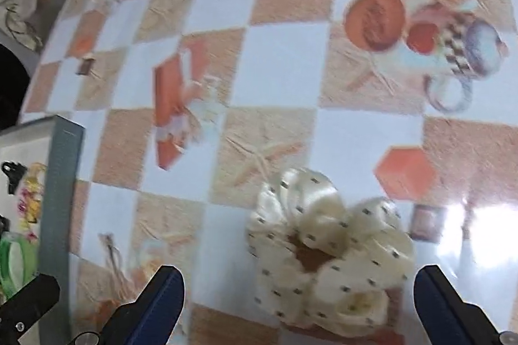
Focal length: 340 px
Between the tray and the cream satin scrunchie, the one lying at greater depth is the tray.
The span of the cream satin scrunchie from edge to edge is 6 cm.
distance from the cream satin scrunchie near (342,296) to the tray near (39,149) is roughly 35 cm
